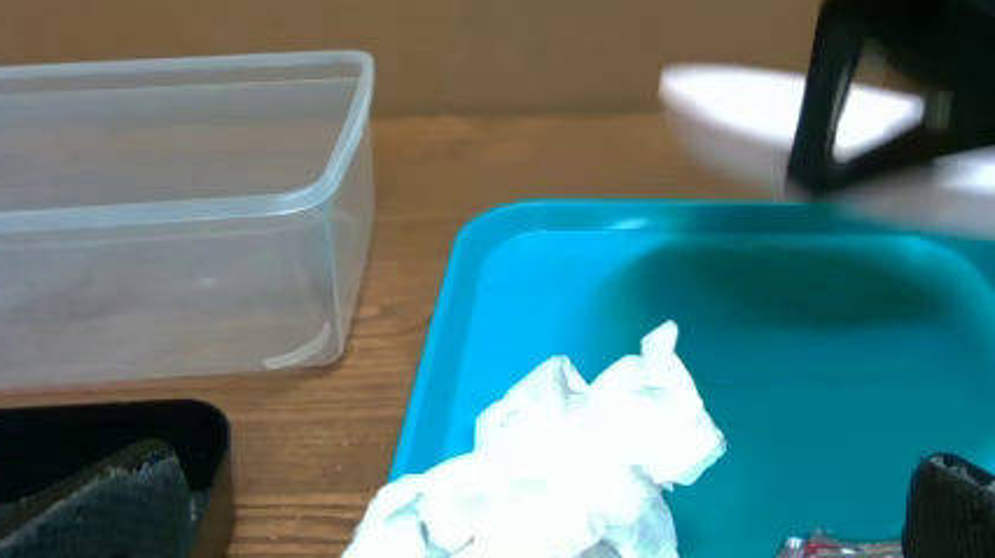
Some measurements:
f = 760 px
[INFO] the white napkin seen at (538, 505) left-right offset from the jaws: left: 0.3 cm
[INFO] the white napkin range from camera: 23.7 cm
